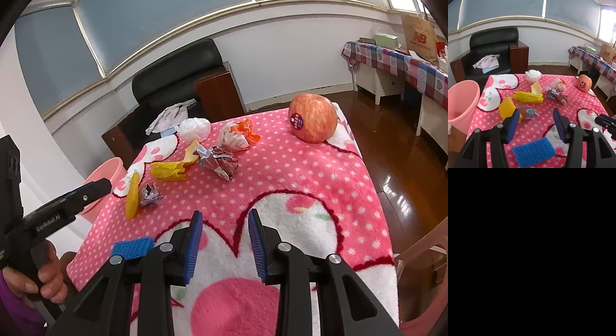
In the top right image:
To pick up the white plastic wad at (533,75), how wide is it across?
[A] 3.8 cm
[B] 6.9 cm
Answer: B
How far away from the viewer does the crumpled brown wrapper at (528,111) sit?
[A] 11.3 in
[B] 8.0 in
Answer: B
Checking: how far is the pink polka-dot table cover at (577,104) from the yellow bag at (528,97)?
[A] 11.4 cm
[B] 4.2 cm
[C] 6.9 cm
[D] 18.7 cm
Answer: D
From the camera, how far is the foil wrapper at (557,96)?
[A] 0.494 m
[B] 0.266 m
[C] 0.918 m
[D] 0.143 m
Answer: B
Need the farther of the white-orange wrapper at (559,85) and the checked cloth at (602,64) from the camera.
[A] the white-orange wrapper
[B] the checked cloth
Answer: B
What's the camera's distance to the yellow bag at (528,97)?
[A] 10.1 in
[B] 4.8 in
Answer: A
